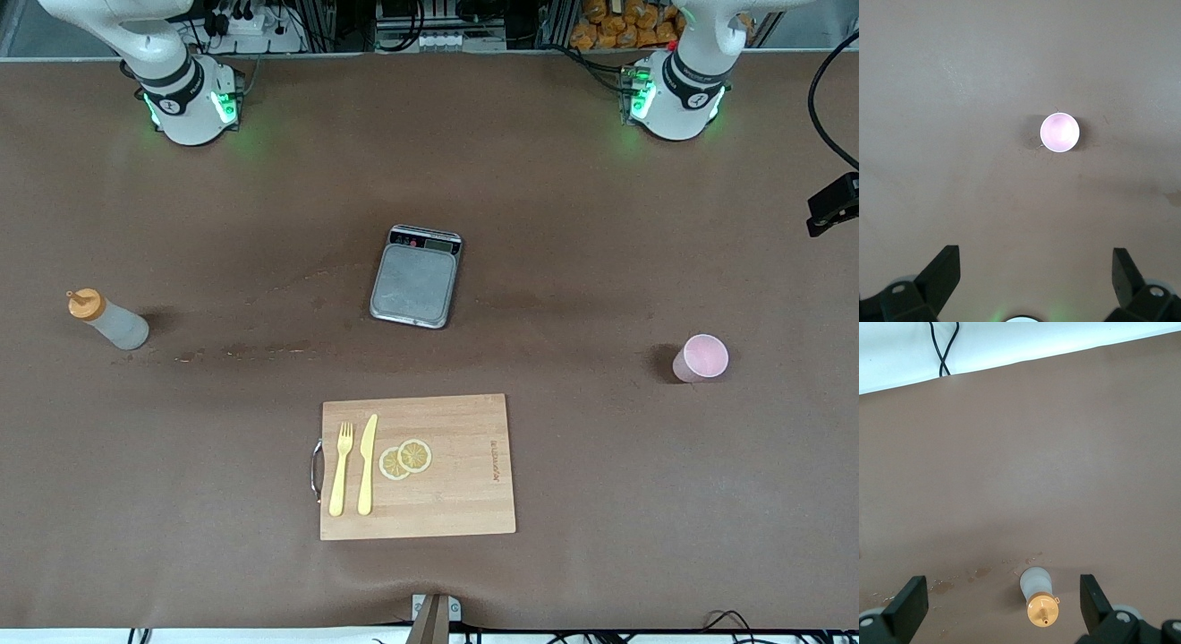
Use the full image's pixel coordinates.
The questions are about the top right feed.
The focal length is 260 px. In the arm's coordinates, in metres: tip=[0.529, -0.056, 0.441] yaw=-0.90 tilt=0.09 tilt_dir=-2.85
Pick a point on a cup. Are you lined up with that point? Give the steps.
Cup: at (1059, 131)
Where the gripper would land: (1055, 157)
Error right in the image ≈ 0.010 m
Error up in the image ≈ 0.061 m
Image right, in the arm's axes = (cos(yaw), sin(yaw)) = (cos(-0.90), sin(-0.90)) = (0.622, -0.783)
Image up, in the arm's axes = (-sin(yaw), cos(yaw)) = (0.783, 0.622)
Move = error right * image right + error up * image up = 0.010 * (0.622, -0.783) + 0.061 * (0.783, 0.622) = (0.054, 0.030) m
New position = tip + move = (0.529, -0.056) + (0.054, 0.030) = (0.583, -0.026) m
Length of the move = sqrt(0.054^2 + 0.030^2) = 0.062 m
Lined up (within 0.02 m)? 0.062 >= 0.02, so no
